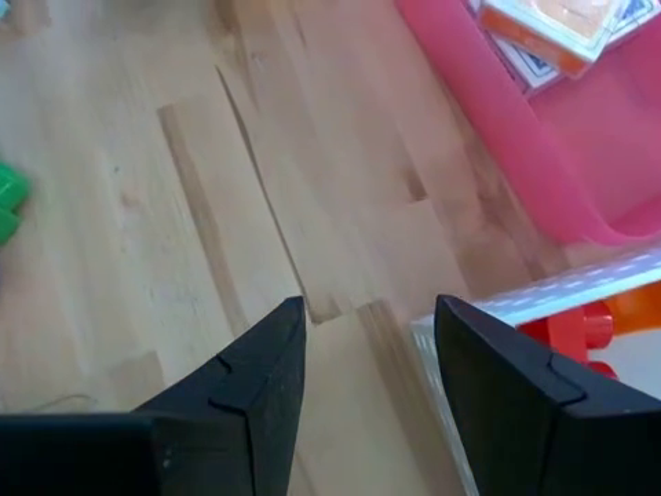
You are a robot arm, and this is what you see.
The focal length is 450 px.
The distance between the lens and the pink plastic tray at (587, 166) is 257 mm.
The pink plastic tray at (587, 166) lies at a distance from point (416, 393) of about 163 mm.
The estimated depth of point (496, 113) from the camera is 224 mm.
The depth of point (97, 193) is 266 mm.
